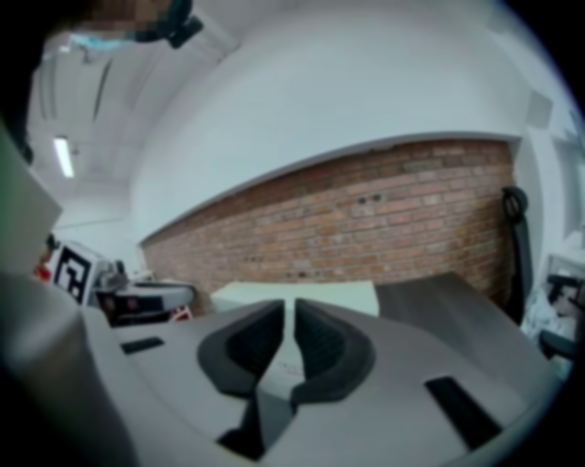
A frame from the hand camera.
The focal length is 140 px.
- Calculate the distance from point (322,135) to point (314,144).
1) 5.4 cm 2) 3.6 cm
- 1)
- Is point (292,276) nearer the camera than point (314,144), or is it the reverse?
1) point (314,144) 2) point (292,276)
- 1)
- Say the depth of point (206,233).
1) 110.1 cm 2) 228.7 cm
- 1)
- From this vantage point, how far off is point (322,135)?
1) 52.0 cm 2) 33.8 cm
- 1)
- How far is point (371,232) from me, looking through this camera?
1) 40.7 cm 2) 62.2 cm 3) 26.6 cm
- 2)
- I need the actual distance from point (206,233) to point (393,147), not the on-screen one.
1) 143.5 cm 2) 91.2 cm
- 1)
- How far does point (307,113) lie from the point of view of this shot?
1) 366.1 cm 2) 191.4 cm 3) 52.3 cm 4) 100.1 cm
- 3)
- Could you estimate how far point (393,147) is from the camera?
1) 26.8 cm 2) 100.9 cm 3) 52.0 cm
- 3)
